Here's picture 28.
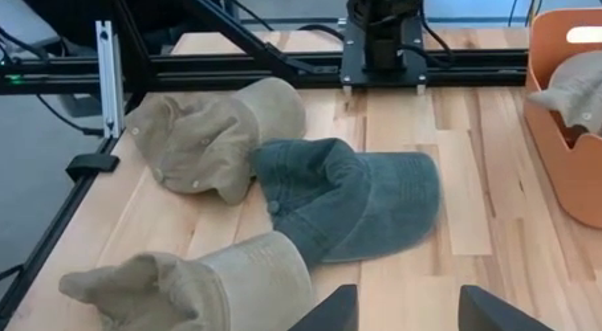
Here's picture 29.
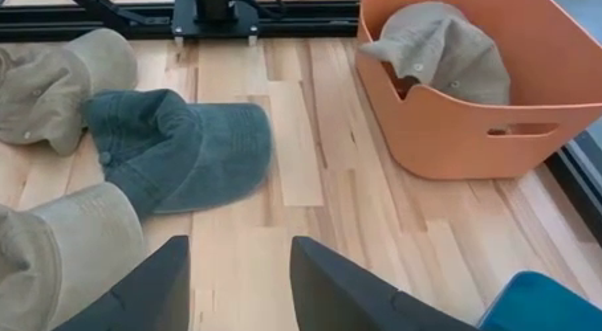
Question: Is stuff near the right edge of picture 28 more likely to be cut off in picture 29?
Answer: no

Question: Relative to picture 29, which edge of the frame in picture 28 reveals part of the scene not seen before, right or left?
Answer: left

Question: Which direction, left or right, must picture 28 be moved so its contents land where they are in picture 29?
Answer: left

